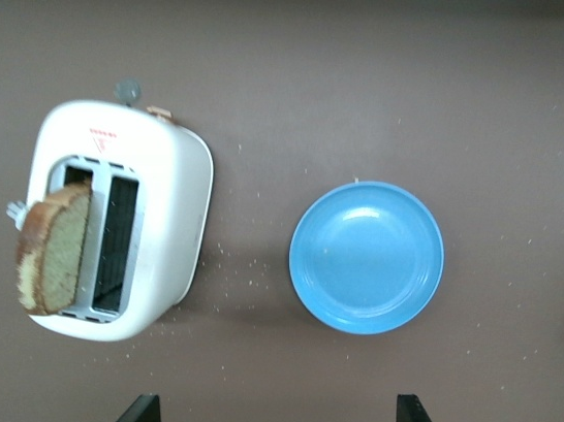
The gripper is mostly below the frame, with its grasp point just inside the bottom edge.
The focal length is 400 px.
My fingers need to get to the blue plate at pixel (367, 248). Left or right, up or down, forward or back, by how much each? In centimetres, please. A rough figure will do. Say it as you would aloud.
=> Right nine centimetres, up four centimetres, forward thirty-seven centimetres.
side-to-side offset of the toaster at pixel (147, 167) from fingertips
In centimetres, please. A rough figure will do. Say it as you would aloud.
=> Left thirteen centimetres.
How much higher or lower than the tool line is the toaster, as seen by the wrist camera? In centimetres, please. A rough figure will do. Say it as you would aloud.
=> Up twelve centimetres.
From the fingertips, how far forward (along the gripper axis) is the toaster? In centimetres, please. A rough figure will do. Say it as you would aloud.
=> Twenty centimetres.
